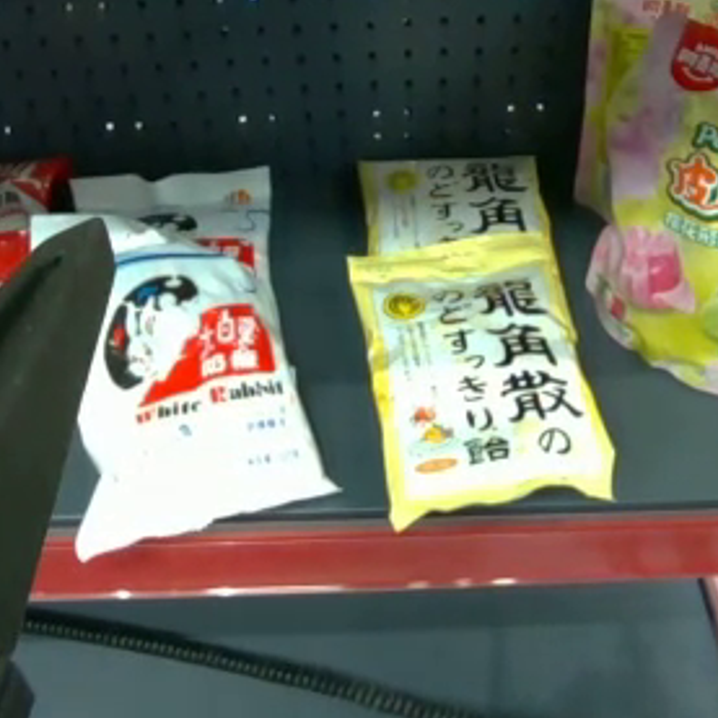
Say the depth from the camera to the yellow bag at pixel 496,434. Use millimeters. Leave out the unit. 411
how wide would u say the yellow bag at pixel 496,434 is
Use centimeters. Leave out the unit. 10.4
